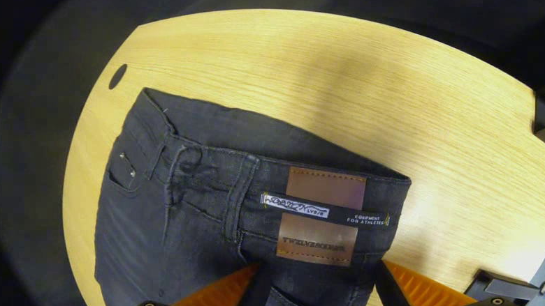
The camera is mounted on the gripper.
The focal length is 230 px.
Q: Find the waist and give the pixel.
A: (260, 175)
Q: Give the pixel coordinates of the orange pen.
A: I can't spot any orange pen.
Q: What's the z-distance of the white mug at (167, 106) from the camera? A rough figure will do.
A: There isn't a white mug in this view.
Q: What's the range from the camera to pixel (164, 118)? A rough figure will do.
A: The camera is 22 cm from pixel (164, 118).
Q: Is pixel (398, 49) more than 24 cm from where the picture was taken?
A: No.
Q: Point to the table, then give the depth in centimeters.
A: (427, 119), 14 cm
